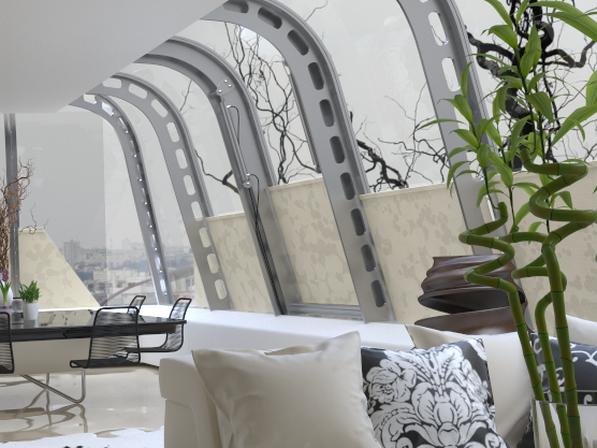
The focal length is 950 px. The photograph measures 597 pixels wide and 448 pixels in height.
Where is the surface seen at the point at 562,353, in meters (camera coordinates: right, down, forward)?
(0.47, 0.24, 1.77)

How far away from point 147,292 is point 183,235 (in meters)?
1.30

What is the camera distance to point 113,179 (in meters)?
11.6

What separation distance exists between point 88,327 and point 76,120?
14.4ft

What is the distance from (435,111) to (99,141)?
6.28m

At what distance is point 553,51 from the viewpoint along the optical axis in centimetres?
557

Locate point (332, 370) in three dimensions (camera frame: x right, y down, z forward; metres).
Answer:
(0.11, 0.49, 3.20)

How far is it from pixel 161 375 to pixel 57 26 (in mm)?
3567

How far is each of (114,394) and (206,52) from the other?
10.9 ft

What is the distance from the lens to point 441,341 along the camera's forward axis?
3672 millimetres

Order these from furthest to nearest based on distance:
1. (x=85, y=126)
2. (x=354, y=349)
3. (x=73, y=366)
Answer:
(x=85, y=126) > (x=73, y=366) > (x=354, y=349)

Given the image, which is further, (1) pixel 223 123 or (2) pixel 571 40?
(1) pixel 223 123

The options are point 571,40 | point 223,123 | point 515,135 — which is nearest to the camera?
point 515,135

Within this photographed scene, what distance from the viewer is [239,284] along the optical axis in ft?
32.9

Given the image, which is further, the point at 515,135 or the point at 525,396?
the point at 525,396

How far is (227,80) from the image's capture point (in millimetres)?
8713

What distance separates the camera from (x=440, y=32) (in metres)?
6.32

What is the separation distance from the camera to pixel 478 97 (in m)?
6.18

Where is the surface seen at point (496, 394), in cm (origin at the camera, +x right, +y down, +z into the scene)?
(72, 63, 356)

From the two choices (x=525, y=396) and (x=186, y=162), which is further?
(x=186, y=162)

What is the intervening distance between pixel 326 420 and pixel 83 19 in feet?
13.7

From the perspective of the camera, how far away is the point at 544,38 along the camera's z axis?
560 centimetres

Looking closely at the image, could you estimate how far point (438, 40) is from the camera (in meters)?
6.36
